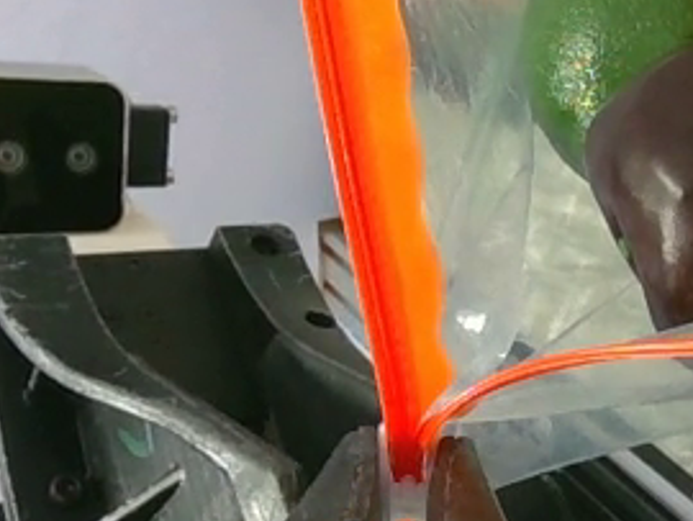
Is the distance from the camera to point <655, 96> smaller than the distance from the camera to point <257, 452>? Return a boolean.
False

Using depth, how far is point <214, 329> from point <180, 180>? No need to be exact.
About 43 centimetres

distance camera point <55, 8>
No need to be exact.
About 60 centimetres

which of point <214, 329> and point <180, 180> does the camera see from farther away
Point <180, 180>

